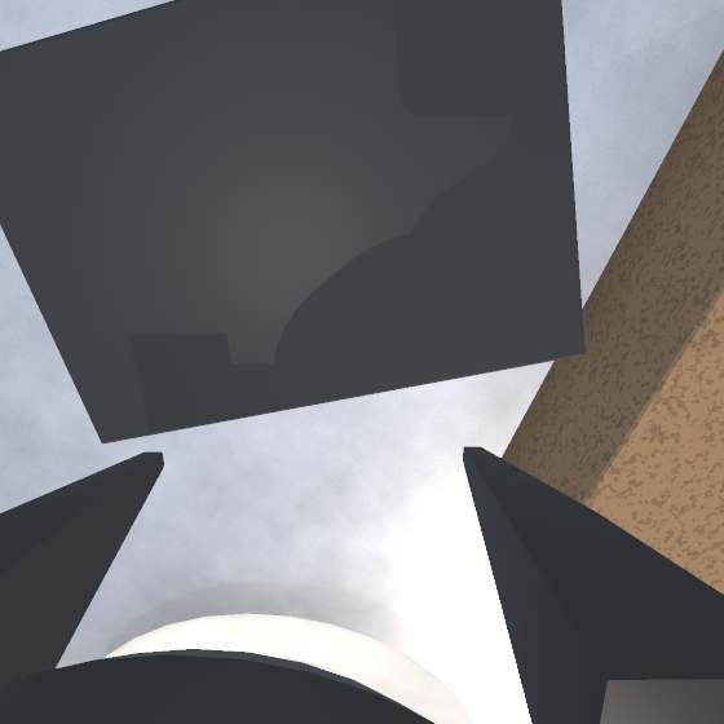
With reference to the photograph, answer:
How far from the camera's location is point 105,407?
14.7 centimetres

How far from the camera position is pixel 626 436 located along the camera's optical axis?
6.31 inches

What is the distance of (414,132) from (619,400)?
11.5cm

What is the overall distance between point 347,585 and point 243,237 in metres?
0.22

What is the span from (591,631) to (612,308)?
16.0cm

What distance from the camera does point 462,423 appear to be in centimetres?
24.1

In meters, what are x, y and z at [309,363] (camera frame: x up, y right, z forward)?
(-0.001, -0.015, 0.140)

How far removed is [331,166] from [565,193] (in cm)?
5.8

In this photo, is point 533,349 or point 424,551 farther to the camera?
point 424,551

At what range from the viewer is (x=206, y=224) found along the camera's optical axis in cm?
12.7

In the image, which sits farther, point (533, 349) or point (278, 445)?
point (278, 445)

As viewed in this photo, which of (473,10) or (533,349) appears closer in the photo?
(473,10)

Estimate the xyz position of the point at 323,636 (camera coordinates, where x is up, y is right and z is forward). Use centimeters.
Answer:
(-15.2, -2.1, 27.2)

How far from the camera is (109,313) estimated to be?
0.448 ft

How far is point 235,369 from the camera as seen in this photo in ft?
0.46

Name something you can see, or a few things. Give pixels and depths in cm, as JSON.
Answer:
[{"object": "box", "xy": [292, 201], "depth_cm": 12.4}]

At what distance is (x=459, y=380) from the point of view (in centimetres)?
23.3

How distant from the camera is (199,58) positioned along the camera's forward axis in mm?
113
